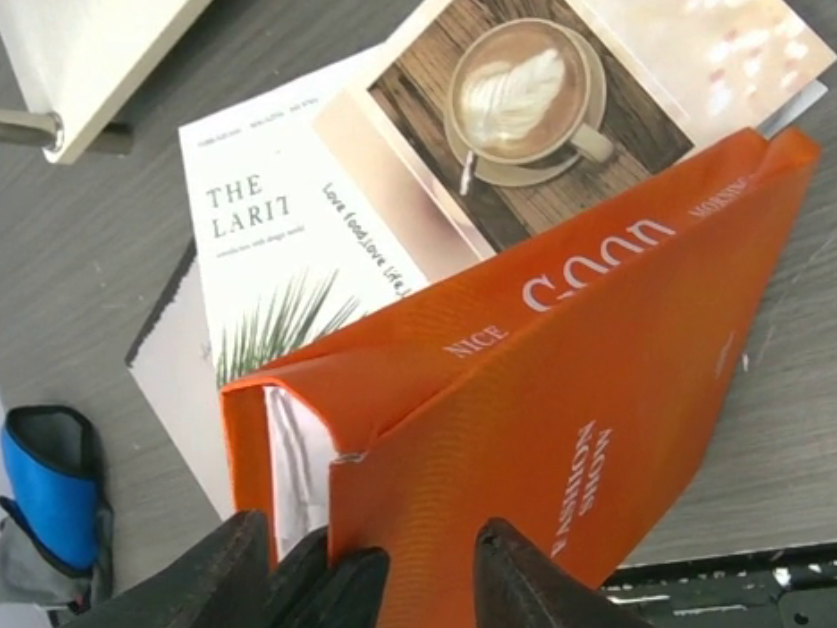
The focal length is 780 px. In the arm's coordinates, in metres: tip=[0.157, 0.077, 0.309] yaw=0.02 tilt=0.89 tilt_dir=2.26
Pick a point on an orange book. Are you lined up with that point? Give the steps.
Orange book: pixel (510, 399)
Spot straight below the gripper: (517, 460)
Error right in the picture: about -0.001 m
Error up in the picture: about 0.016 m
Picture right, in the arm's axes = (cos(yaw), sin(yaw)) = (cos(0.02), sin(0.02)) = (1.000, 0.020)
Picture up, in the arm's axes = (-sin(yaw), cos(yaw)) = (-0.020, 1.000)
Move = error right * picture right + error up * picture up = -0.001 * (1.000, 0.020) + 0.016 * (-0.020, 1.000) = (-0.001, 0.016) m
Goal = tip + move = (0.157, 0.077) + (-0.001, 0.016) = (0.156, 0.093) m
Length of the move = sqrt((-0.001)^2 + 0.016^2) = 0.016 m
Lined up (within 0.02 m)? 0.016 < 0.02, so yes
